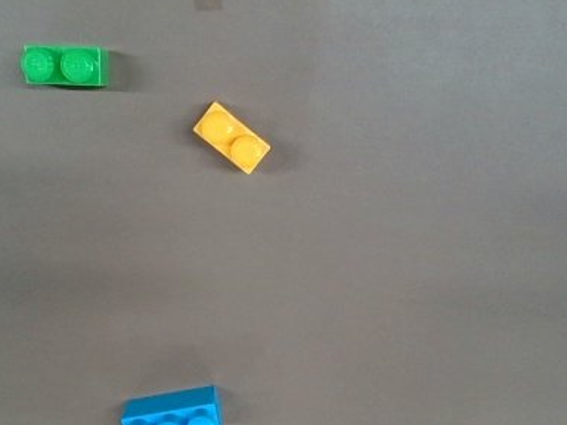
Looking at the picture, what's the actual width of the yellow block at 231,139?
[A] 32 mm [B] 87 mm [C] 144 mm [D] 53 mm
[A]
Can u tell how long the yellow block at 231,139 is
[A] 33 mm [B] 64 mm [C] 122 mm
[B]
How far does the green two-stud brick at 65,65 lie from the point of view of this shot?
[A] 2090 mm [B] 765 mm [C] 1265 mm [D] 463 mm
[D]
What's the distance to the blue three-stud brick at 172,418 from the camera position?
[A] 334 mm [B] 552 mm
[B]
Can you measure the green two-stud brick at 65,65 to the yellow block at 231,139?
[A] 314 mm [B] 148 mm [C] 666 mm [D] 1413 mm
[B]
